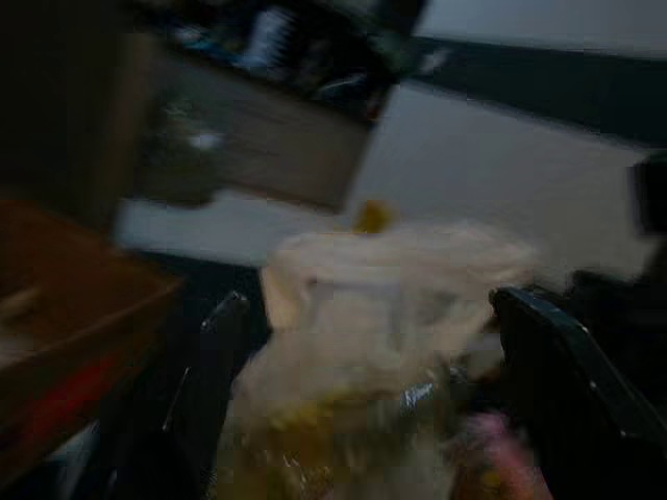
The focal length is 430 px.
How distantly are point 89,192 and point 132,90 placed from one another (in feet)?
0.664

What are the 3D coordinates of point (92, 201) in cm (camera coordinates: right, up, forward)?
(-45.4, 8.3, 78.2)

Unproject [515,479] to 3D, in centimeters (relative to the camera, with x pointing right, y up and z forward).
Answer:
(29.0, -38.1, 68.8)

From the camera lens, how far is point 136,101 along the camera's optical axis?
756 mm

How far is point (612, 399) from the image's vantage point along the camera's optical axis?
2.66 inches

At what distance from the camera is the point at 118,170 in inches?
30.63

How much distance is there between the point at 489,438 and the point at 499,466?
56 millimetres

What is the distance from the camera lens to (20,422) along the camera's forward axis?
1.221ft

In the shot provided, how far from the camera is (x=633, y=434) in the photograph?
0.062m

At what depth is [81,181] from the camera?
30.26 inches

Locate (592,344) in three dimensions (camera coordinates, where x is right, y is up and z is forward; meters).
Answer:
(0.047, -0.018, 0.077)

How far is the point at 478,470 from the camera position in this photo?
2.335 ft

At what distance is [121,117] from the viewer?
75.9cm

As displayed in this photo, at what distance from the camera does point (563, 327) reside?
8.2cm

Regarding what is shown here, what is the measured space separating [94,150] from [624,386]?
2.841 ft
